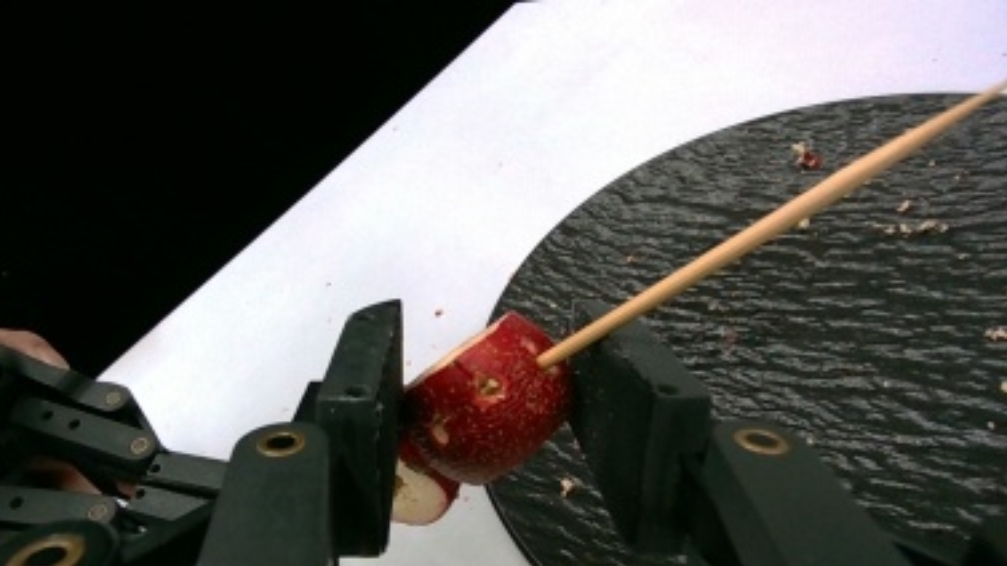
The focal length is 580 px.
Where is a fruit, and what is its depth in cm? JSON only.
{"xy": [484, 407], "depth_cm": 9.1}
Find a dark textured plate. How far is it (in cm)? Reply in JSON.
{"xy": [834, 337], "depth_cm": 17.5}
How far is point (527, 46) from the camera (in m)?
0.48
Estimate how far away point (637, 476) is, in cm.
7.7
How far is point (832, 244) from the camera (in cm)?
19.5
